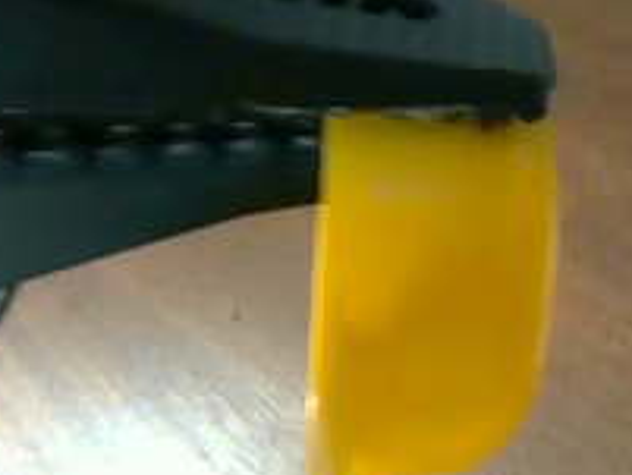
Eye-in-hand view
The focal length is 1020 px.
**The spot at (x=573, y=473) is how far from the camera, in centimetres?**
It's about 36 centimetres away.

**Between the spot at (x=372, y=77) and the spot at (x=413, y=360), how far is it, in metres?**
Roughly 0.03 metres in a straight line.

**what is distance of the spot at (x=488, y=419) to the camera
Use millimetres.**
The spot at (x=488, y=419) sits about 120 millimetres away.

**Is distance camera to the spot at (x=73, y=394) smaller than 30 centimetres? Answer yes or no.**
No.

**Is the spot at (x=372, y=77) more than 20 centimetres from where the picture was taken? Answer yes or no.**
No.

